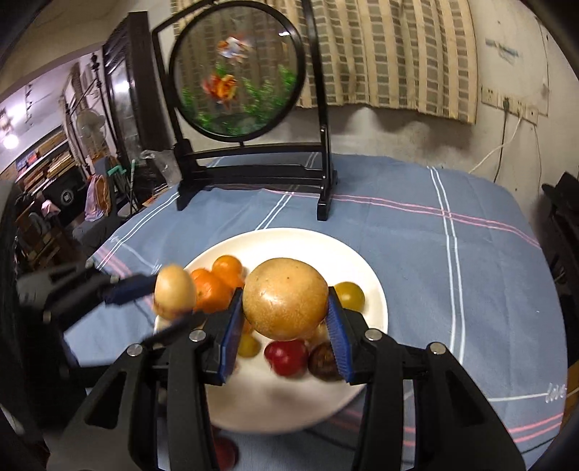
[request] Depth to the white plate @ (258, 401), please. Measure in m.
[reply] That's 0.164 m.
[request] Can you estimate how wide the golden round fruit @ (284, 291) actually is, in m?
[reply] My estimate is 0.042 m.
